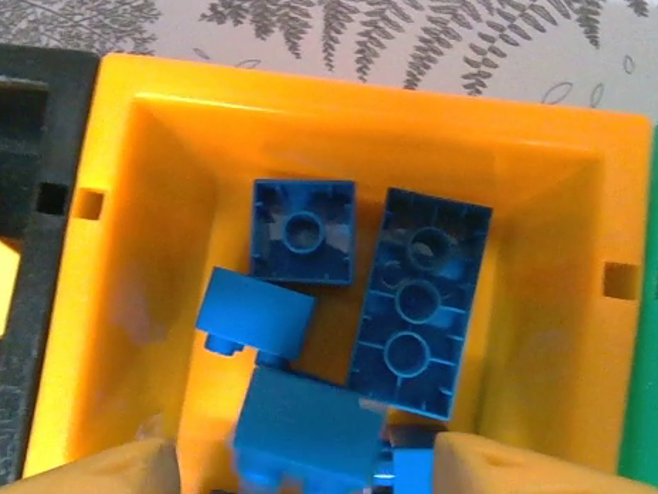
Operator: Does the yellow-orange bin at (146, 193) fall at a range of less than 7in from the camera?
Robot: yes
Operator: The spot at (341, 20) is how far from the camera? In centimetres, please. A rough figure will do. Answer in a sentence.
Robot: Looking through the camera, the spot at (341, 20) is about 20cm away.
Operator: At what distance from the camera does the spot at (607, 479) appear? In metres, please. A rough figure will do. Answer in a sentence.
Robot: Seen from the camera, the spot at (607, 479) lies at a depth of 0.07m.
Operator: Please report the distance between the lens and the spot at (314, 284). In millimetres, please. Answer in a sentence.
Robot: From the viewpoint of this photo, the spot at (314, 284) is 186mm away.
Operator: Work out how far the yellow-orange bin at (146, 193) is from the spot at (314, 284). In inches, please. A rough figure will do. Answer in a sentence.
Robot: The segment joining the yellow-orange bin at (146, 193) and the spot at (314, 284) has a length of 3in.
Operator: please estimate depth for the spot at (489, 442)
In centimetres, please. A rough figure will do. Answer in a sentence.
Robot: The range from the camera to the spot at (489, 442) is 9cm.
